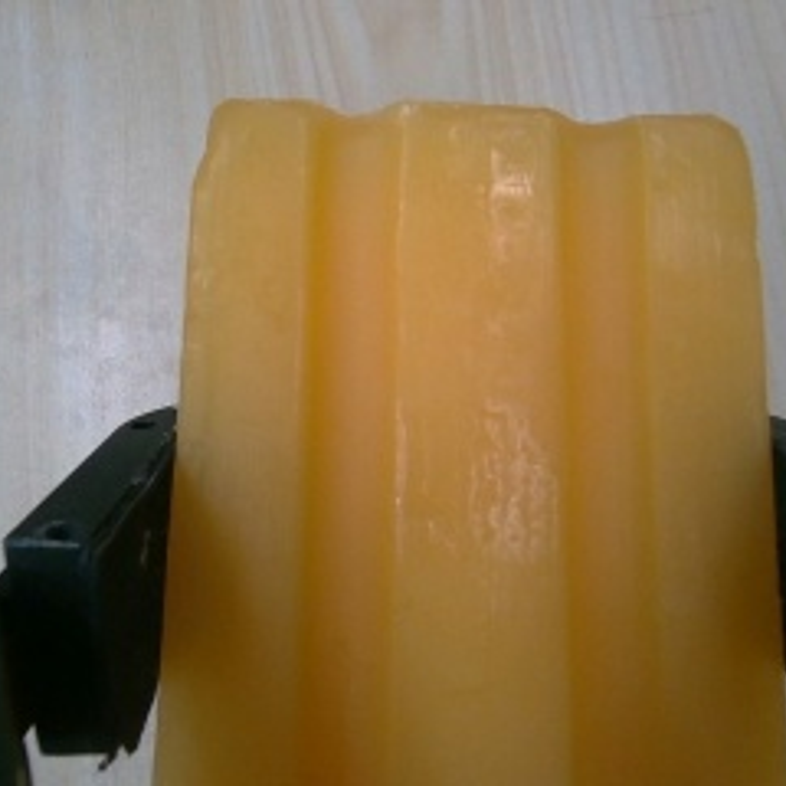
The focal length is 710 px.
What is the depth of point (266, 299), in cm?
8.3
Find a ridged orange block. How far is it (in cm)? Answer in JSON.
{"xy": [473, 610], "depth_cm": 7.6}
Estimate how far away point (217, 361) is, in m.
0.082
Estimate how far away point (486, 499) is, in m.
0.078
